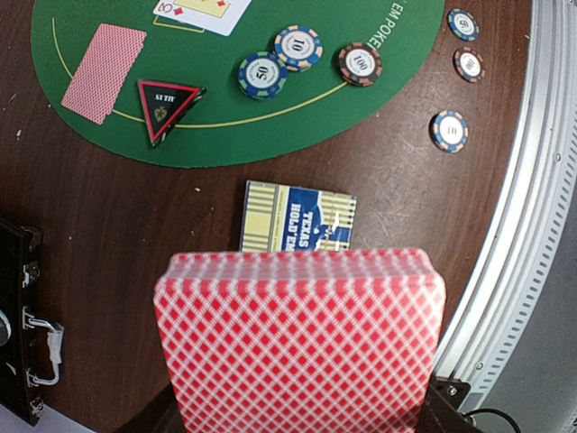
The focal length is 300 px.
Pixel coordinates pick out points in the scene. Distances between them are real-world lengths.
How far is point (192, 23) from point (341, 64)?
145 mm

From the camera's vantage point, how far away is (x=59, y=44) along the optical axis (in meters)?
0.218

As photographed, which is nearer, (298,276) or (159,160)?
(298,276)

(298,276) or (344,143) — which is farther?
(344,143)

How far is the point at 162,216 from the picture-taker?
0.844ft

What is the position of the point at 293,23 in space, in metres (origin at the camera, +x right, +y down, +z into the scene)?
(-0.003, -0.186, 0.236)

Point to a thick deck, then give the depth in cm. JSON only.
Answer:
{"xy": [302, 343], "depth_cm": 5.9}

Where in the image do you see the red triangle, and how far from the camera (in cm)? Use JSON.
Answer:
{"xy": [167, 106], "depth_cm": 23.1}

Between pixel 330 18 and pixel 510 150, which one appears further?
pixel 510 150

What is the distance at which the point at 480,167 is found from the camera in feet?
0.885

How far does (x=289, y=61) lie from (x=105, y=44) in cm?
19.0

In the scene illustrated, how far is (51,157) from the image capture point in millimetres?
239

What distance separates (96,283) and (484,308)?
424 millimetres

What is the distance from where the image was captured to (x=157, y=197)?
0.254 m

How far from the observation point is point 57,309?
26.3cm

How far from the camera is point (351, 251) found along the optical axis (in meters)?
0.070

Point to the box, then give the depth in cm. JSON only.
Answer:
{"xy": [297, 216], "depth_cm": 24.5}

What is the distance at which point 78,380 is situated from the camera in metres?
0.277

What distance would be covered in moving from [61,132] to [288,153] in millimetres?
236

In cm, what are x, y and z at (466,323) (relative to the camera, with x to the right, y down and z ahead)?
(19.2, 11.1, 29.4)
